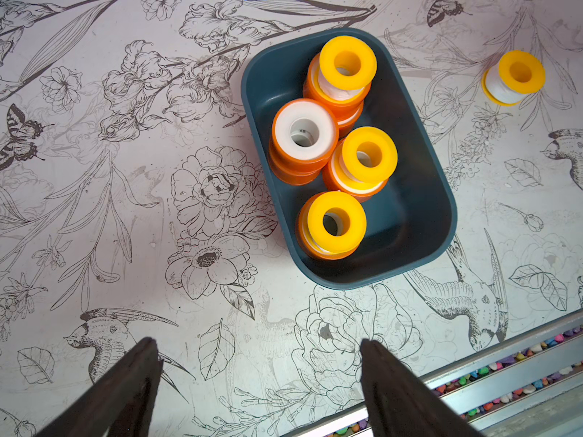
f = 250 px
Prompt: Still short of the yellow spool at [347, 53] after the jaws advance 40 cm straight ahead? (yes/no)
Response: no

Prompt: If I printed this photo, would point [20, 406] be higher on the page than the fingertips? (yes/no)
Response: no

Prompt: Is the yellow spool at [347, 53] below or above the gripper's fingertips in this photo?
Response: above

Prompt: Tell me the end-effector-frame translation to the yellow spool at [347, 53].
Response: right 8.9 cm, then up 11.2 cm, then forward 23.7 cm

